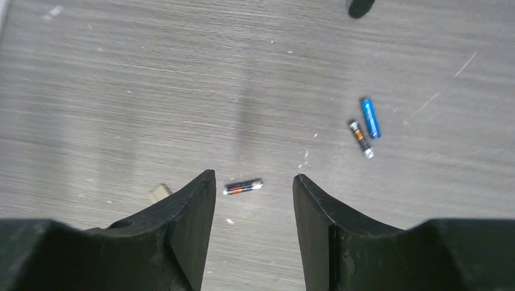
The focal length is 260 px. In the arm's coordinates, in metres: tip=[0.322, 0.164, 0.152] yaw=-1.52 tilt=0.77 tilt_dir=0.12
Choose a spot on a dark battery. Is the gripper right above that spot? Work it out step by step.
Dark battery: at (354, 127)
Spot straight below the gripper: (264, 147)
Offset right in the picture ≈ 0.094 m
Offset up in the picture ≈ 0.024 m
Picture right, in the arm's axes = (cos(yaw), sin(yaw)) = (cos(-1.52), sin(-1.52)) = (0.051, -0.999)
Picture up, in the arm's axes = (-sin(yaw), cos(yaw)) = (0.999, 0.051)
Move = offset right * picture right + offset up * picture up = 0.094 * (0.051, -0.999) + 0.024 * (0.999, 0.051) = (0.029, -0.093) m
New position = tip + move = (0.322, 0.164) + (0.029, -0.093) = (0.351, 0.071) m
Distance to move = sqrt(0.029^2 + (-0.093)^2) = 0.097 m
Lined up (within 0.02 m)? 0.097 >= 0.02, so no
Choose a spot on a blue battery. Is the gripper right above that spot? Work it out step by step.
Blue battery: at (367, 106)
Spot straight below the gripper: (264, 147)
Offset right in the picture ≈ 0.106 m
Offset up in the picture ≈ 0.045 m
Picture right, in the arm's axes = (cos(yaw), sin(yaw)) = (cos(-1.52), sin(-1.52)) = (0.051, -0.999)
Picture up, in the arm's axes = (-sin(yaw), cos(yaw)) = (0.999, 0.051)
Move = offset right * picture right + offset up * picture up = 0.106 * (0.051, -0.999) + 0.045 * (0.999, 0.051) = (0.050, -0.104) m
New position = tip + move = (0.322, 0.164) + (0.050, -0.104) = (0.372, 0.060) m
Distance to move = sqrt(0.050^2 + (-0.104)^2) = 0.115 m
Lined up (within 0.02 m)? 0.115 >= 0.02, so no
